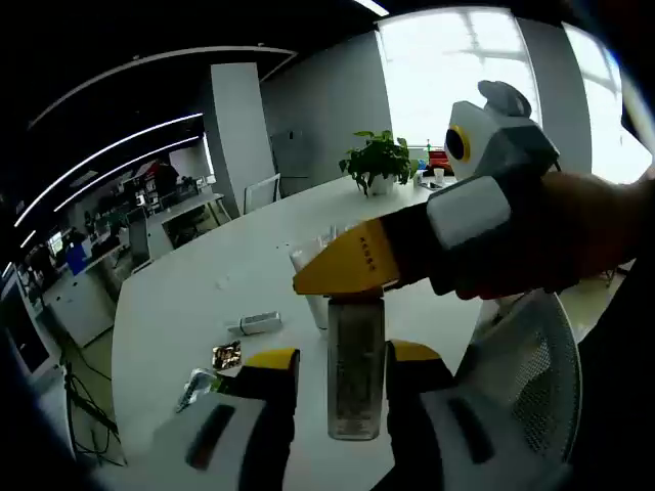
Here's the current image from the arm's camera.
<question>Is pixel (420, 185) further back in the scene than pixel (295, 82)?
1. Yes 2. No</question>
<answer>2</answer>
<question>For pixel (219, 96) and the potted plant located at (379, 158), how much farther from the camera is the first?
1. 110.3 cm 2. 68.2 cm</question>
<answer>1</answer>
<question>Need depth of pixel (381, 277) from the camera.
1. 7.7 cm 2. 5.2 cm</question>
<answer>1</answer>
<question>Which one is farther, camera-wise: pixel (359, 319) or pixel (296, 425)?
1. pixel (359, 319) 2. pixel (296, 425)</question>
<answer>2</answer>
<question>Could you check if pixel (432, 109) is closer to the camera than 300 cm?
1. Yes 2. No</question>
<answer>1</answer>
